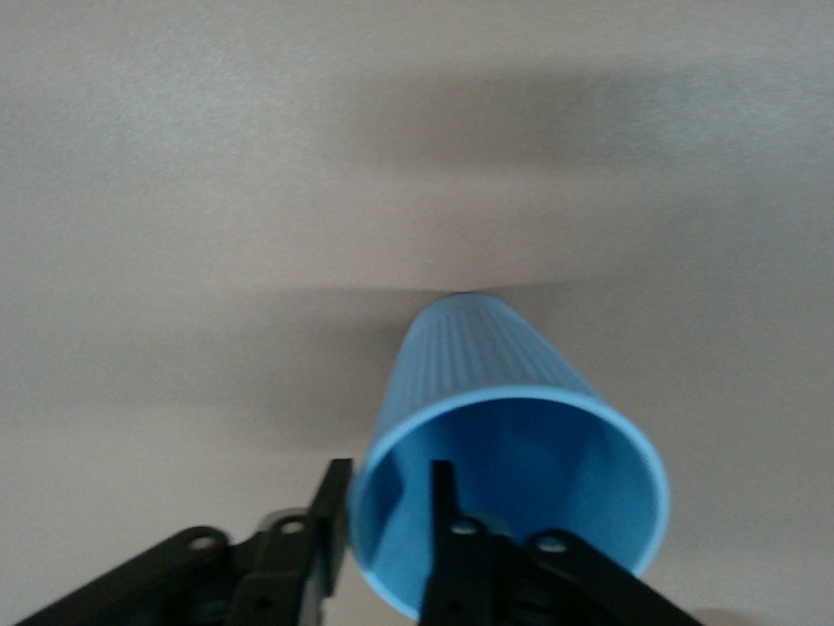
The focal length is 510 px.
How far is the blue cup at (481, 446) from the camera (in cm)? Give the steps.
Actual size ≈ 6.4 cm
Edges: (359, 471), (624, 418)
Size in pixels = sqrt((624 - 359)^2 + (471 - 418)^2) = 270 px
Distance from the camera = focal length * actual size / size in pixels = 510 * 6.4 / 270 = 12.1 cm
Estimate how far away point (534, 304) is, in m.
0.22
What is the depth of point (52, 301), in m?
0.21
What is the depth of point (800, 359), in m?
0.23
